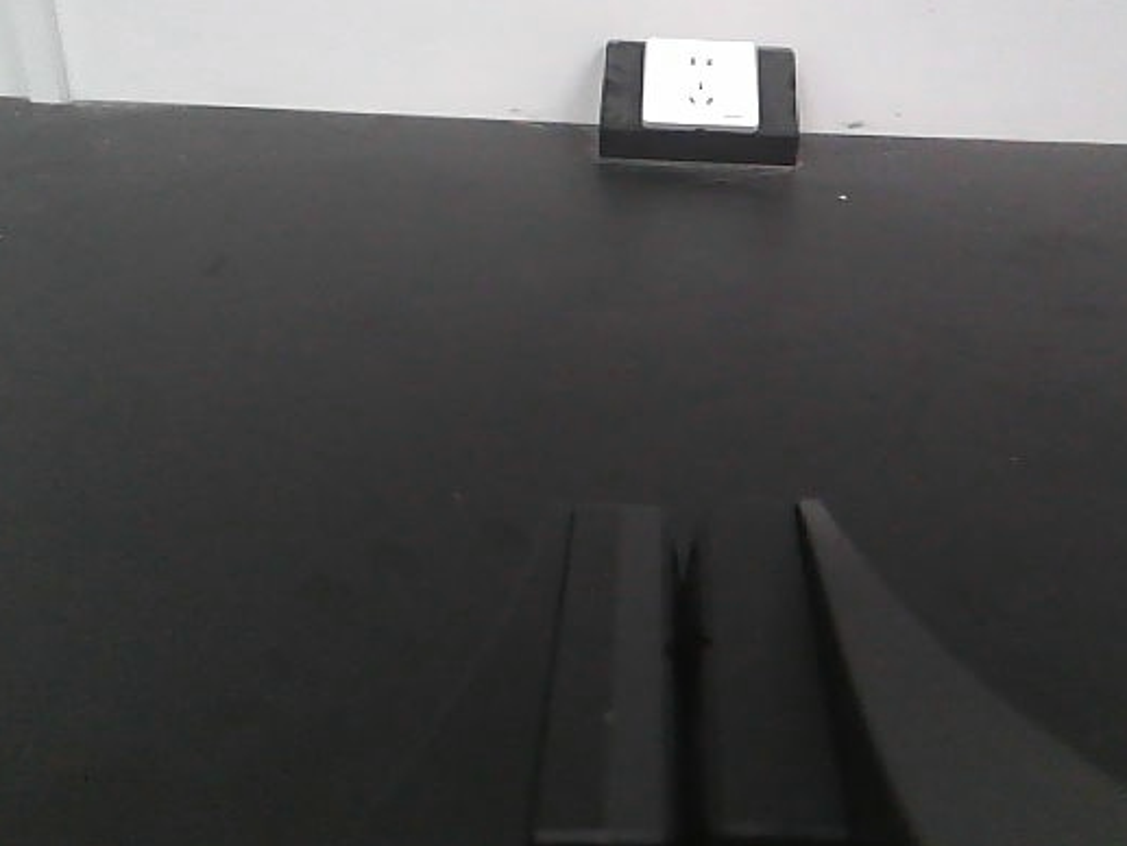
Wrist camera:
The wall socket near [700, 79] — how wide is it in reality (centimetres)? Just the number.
8.5
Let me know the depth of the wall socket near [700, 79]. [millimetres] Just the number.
793
